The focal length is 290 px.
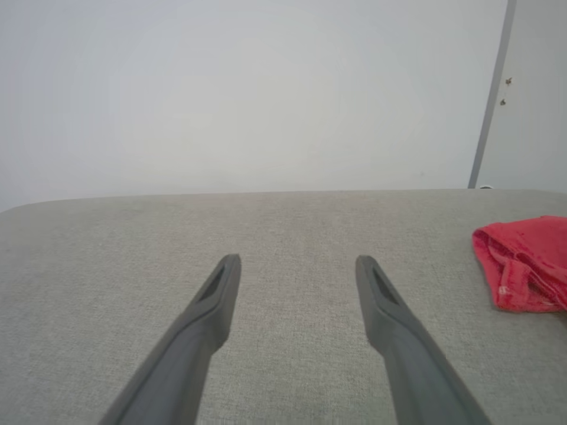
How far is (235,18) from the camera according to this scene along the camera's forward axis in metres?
0.531

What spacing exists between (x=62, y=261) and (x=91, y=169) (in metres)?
0.438

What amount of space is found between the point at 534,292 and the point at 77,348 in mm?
380

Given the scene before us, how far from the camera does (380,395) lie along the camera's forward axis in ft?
0.577

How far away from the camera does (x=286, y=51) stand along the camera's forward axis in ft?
1.789

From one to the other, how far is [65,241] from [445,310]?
1.553 feet

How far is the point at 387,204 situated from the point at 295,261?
172 millimetres

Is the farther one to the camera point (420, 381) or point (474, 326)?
point (474, 326)

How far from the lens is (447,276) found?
0.254 metres

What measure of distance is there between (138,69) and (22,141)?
377mm

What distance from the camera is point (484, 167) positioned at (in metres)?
0.610

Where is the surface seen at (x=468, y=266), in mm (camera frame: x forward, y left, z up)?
(264, -175, -51)

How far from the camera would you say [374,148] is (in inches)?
23.34

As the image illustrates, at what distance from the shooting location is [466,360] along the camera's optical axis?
187 mm

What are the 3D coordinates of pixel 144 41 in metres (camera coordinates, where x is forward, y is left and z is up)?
(0.569, 0.257, 0.319)

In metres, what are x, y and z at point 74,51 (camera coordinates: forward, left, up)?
(0.598, 0.411, 0.316)

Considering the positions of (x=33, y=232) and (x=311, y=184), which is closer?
(x=33, y=232)

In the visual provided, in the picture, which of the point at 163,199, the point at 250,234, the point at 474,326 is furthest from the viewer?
the point at 163,199

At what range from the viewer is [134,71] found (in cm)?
60.3

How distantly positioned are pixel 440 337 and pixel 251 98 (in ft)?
1.752

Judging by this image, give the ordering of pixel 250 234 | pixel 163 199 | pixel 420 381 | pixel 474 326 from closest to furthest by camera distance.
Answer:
pixel 420 381, pixel 474 326, pixel 250 234, pixel 163 199

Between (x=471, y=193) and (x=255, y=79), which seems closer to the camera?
(x=471, y=193)

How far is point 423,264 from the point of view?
271 mm
